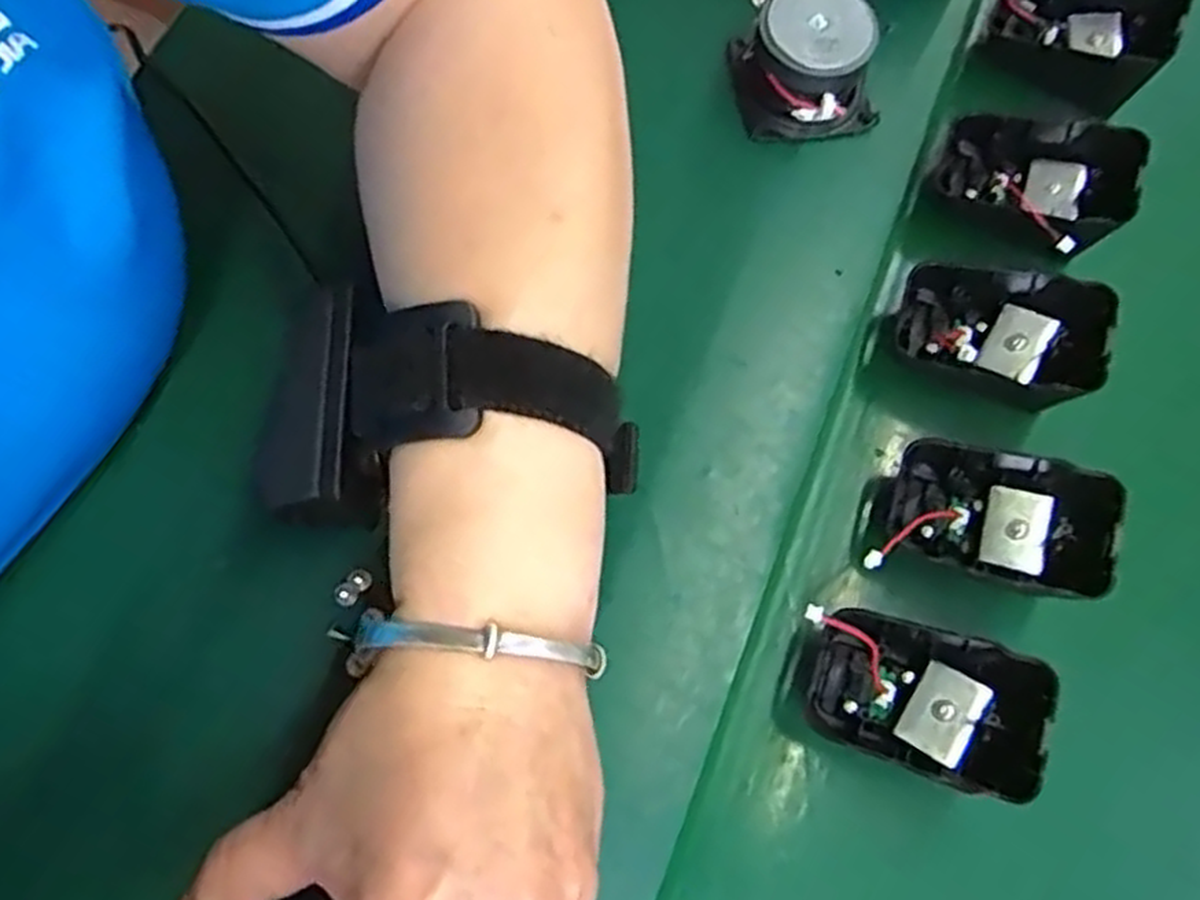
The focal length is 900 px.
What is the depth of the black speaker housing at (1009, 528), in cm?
30.6
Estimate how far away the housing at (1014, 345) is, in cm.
32.4
